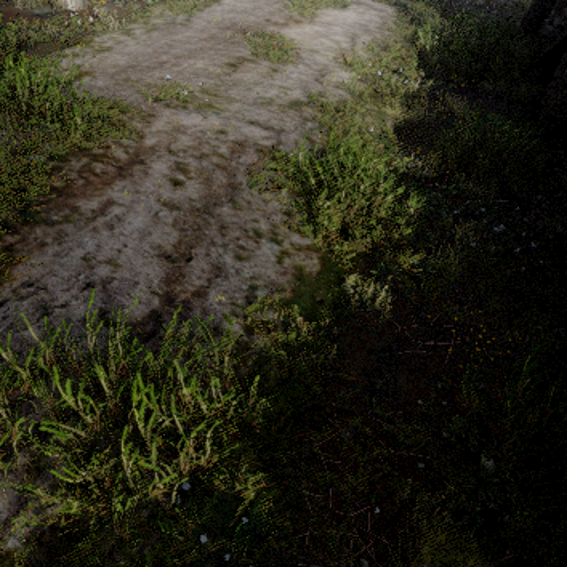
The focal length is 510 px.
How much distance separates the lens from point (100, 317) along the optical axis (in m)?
3.51

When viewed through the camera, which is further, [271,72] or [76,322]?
[271,72]

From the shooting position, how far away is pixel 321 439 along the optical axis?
327 cm

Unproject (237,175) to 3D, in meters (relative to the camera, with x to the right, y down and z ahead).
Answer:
(-0.46, -1.08, 5.11)

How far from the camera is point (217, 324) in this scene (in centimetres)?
365

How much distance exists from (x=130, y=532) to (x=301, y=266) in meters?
2.41

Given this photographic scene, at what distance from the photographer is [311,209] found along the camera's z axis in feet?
15.9

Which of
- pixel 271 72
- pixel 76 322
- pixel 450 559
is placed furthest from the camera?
pixel 271 72

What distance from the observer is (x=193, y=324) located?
11.8 ft

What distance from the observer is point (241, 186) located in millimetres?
4965

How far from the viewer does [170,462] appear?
2892 millimetres

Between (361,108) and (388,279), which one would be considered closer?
(388,279)

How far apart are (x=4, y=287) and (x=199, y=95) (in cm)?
381

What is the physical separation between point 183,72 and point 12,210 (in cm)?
354

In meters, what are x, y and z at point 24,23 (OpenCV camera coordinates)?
(-3.77, -3.79, 7.36)

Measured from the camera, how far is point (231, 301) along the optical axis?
3832mm

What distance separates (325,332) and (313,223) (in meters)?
1.30

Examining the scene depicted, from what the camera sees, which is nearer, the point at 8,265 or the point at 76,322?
the point at 76,322

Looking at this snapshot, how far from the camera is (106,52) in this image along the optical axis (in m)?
7.10

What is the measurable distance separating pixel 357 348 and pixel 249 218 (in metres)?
1.55

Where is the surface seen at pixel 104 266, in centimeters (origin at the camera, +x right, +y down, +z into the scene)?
(-137, -13, 390)

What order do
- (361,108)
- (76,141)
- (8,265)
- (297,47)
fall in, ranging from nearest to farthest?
1. (8,265)
2. (76,141)
3. (361,108)
4. (297,47)

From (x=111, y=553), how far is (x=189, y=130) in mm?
4420
